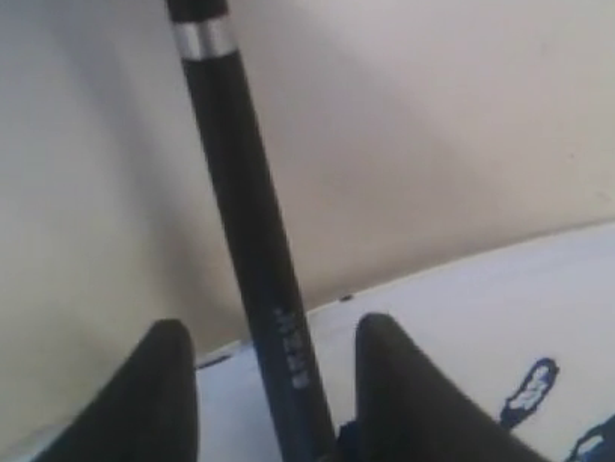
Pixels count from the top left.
Which has more distance from the camera: the spot at 250,405 or the brush near 232,135? Answer in a sentence.
Answer:
The spot at 250,405 is more distant.
Which sits further from the lens, the spot at 445,83 or the spot at 299,357? Answer in a sentence.
Answer:
The spot at 445,83 is farther.
Which is the far one, the spot at 306,61 or the spot at 523,183? Tell me briefly.
Answer:
the spot at 523,183
depth of the spot at 407,195
Tell me briefly.
Answer:
About 6.6 inches.
Checking: how far is the spot at 445,12 from my camera right now? Tell me briefly.
Answer:
Around 6.4 inches.
